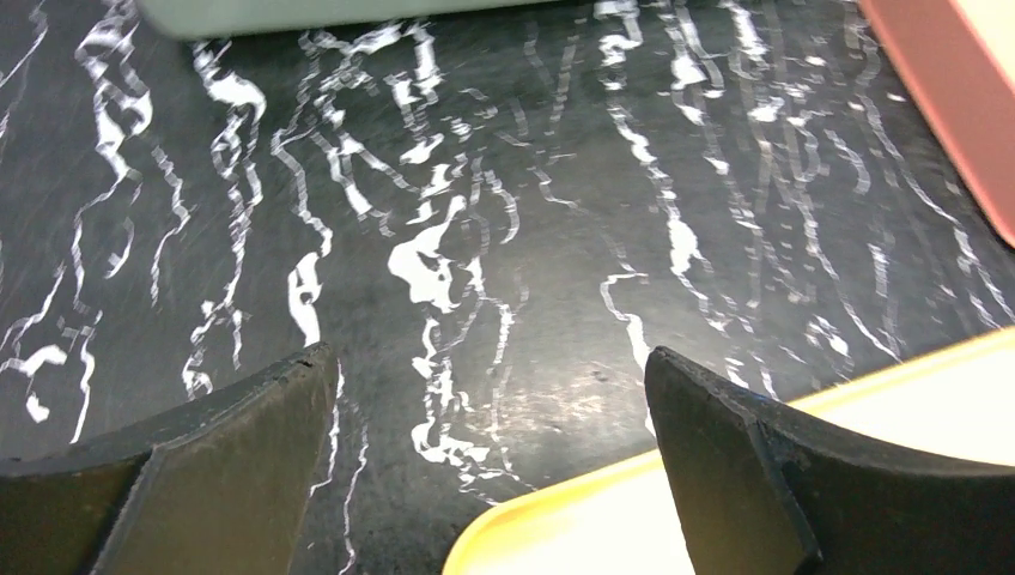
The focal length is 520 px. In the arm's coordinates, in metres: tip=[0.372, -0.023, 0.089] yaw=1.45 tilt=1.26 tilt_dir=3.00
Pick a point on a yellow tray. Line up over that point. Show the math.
Yellow tray: pixel (931, 404)
Going straight down, the gripper lands at: (479, 400)
Offset right in the image ~ 0.201 m
Offset up in the image ~ -0.001 m
Image right, in the arm's axes = (cos(yaw), sin(yaw)) = (cos(1.45), sin(1.45)) = (0.121, 0.993)
Image up, in the arm's axes = (-sin(yaw), cos(yaw)) = (-0.993, 0.121)
Move = offset right * image right + offset up * image up = 0.201 * (0.121, 0.993) + (-0.001) * (-0.993, 0.121) = (0.025, 0.199) m
Goal = tip + move = (0.372, -0.023) + (0.025, 0.199) = (0.397, 0.176) m
Length of the move = sqrt(0.025**2 + 0.199**2) = 0.201 m
Lined up before moving (within 0.02 m)? 0.201 >= 0.02, so no
